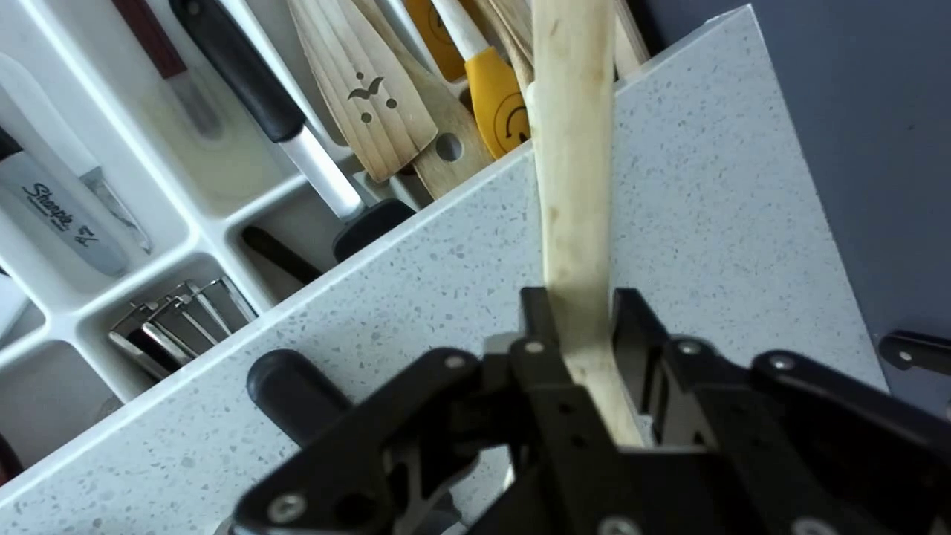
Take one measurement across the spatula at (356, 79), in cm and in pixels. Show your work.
Real size ~ 5.4 cm
Endpoints: (325, 97), (395, 58)
Size in the image = sqrt((395 - 325)**2 + (97 - 58)**2) = 80 px
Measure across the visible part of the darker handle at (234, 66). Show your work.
Real size ~ 2.8 cm
Endpoints: (222, 76), (256, 50)
Size in the image = sqrt((256 - 222)**2 + (76 - 50)**2) = 43 px
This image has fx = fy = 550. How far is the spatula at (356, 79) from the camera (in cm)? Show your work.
Depth = focal length * real size / size in the image = 550 * 5.4 / 80 = 37.1 cm
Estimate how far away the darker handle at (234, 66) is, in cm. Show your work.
Depth = focal length * real size / size in the image = 550 * 2.8 / 43 = 35.8 cm
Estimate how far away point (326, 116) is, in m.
0.37
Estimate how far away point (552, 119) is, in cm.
14.7
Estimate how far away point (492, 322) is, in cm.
29.8
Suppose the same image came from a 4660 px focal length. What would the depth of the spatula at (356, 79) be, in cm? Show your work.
Depth = focal length * real size / size in the image = 4660 * 5.4 / 80 = 314.6 cm
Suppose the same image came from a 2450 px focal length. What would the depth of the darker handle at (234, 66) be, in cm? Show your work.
Depth = focal length * real size / size in the image = 2450 * 2.8 / 43 = 159.5 cm
